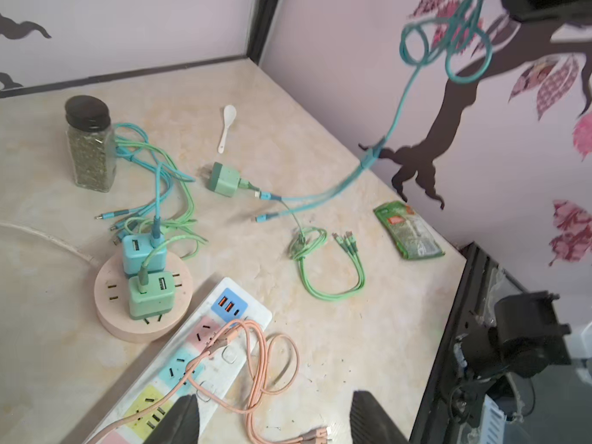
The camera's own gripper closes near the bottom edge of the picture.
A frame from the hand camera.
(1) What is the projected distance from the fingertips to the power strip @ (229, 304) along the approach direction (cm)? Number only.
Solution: 22
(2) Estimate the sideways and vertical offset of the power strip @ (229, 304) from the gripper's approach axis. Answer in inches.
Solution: 2 to the left, 5 down
